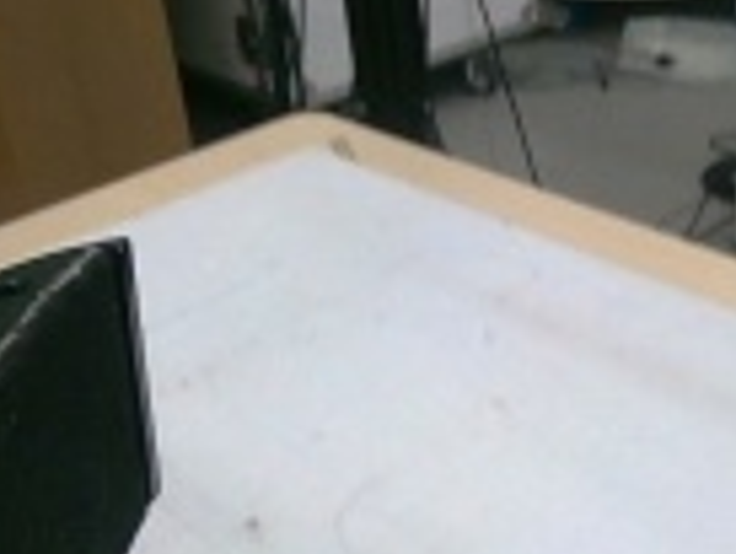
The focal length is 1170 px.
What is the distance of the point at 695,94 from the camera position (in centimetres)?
255.8

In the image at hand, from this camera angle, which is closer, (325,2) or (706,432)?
(706,432)

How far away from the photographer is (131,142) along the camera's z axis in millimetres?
2235

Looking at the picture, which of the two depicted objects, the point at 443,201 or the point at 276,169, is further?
the point at 276,169

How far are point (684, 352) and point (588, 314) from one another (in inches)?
2.28

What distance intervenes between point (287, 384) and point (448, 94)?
2236 mm

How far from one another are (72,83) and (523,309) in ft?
5.55

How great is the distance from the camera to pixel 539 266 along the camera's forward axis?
24.56 inches

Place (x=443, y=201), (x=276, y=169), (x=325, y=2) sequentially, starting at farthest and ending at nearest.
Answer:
(x=325, y=2) → (x=276, y=169) → (x=443, y=201)

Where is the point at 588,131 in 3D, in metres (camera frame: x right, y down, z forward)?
(0.473, -0.310, 2.454)

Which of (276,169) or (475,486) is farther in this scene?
(276,169)

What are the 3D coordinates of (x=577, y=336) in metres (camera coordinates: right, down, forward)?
(0.102, 0.028, 0.558)

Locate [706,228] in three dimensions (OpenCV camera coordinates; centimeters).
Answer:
(59.6, -8.5, 199.8)

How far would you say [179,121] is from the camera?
2273 mm

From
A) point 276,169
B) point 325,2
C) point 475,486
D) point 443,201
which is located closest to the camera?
point 475,486

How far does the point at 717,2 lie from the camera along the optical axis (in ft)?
9.62

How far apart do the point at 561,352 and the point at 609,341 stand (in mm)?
24

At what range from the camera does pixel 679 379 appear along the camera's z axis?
51.4cm

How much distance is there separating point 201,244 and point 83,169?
1.57 meters

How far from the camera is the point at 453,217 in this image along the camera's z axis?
2.265 ft

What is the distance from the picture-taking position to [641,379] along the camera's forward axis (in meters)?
0.52

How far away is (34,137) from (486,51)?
1.13 m

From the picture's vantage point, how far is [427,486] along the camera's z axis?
1.560ft
